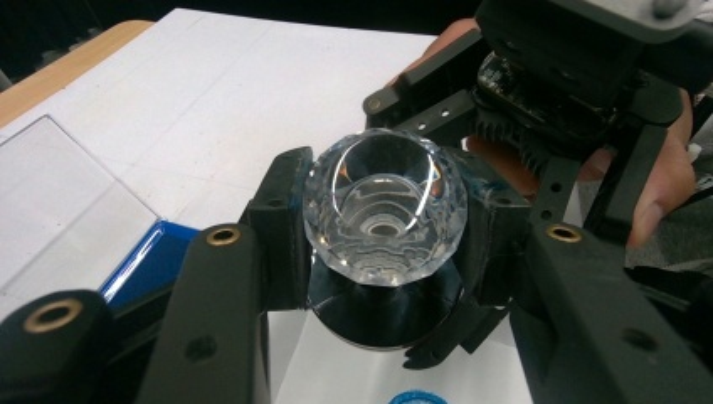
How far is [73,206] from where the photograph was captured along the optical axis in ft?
0.883

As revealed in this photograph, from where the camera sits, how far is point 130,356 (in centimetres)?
6.4

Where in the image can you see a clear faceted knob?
(382, 216)

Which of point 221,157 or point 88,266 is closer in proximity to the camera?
point 88,266

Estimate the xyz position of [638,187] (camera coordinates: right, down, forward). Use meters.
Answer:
(0.088, -0.004, 0.113)

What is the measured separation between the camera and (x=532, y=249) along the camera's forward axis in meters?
0.077

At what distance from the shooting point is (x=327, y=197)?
0.095 m

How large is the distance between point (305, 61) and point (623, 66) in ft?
1.178

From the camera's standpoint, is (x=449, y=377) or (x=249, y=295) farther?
(x=449, y=377)

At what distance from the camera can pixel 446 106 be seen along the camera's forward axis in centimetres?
14.5

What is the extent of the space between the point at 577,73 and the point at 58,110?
0.434 m

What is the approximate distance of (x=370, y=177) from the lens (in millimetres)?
99

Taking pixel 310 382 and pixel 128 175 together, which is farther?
pixel 128 175

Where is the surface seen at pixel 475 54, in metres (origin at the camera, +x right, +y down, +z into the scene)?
(0.048, -0.059, 0.146)

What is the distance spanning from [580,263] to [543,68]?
0.066 m

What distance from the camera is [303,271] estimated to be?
88 millimetres

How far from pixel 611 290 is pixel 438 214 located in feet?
0.131

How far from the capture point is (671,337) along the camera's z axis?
5.2 centimetres
